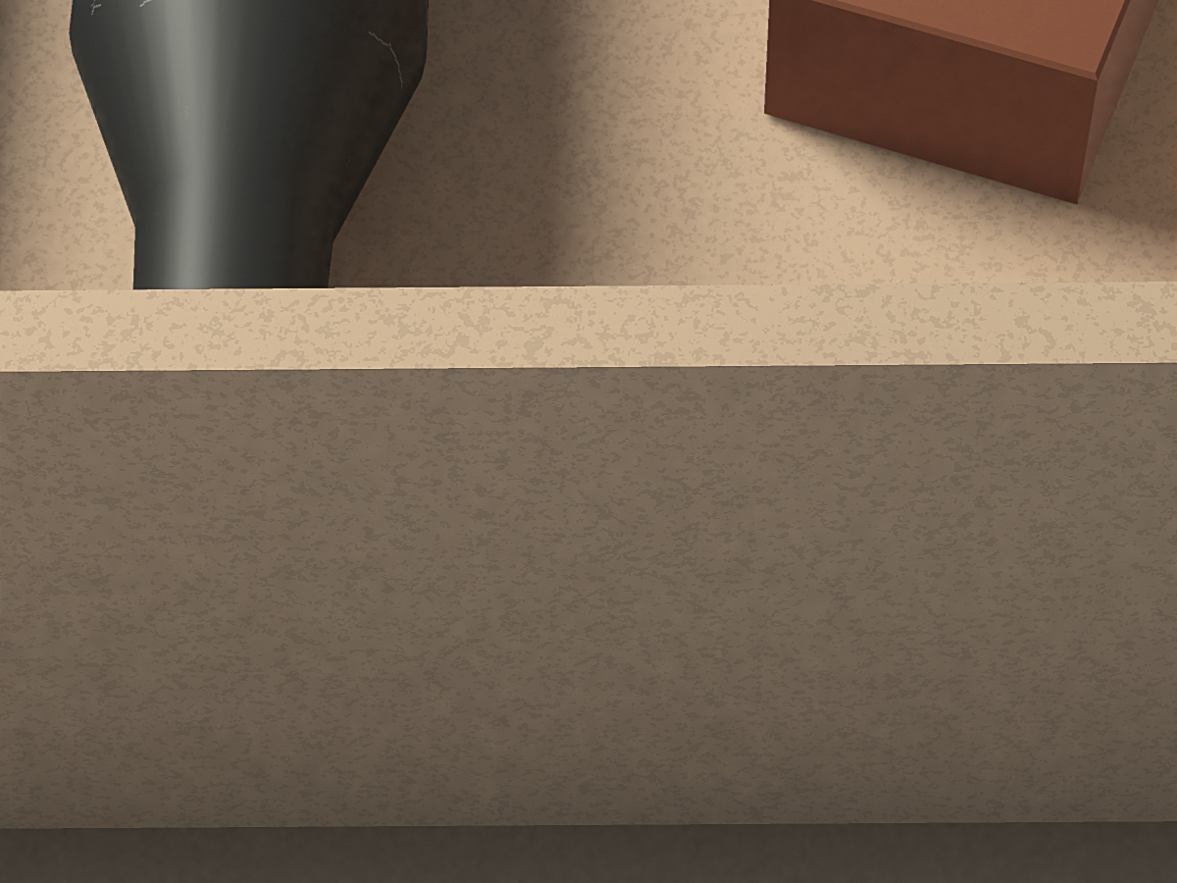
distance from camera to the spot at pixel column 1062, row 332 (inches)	16.9
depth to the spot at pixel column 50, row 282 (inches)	23.0
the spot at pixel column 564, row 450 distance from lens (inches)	17.4
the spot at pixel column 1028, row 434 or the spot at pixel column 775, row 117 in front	spot at pixel column 1028, row 434
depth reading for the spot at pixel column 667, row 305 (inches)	17.0
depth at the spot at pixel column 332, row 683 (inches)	19.3
